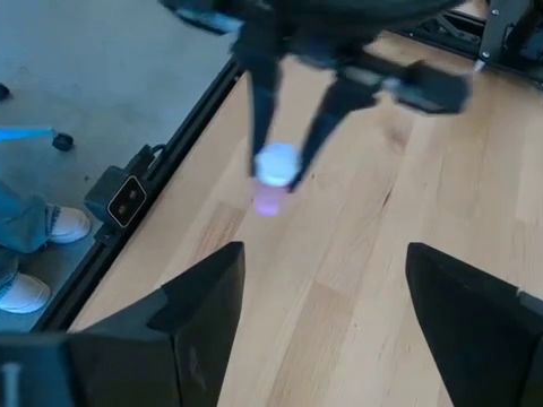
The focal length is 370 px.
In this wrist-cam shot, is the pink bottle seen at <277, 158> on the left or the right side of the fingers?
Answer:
Left, as far as I can tell.
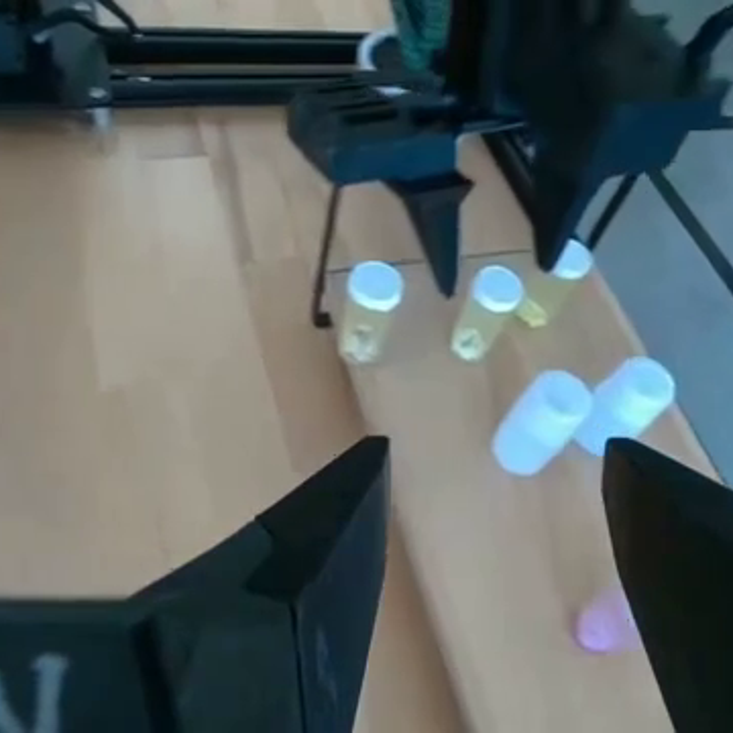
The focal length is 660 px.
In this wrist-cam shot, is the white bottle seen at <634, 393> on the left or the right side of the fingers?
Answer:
Right, as far as I can tell.
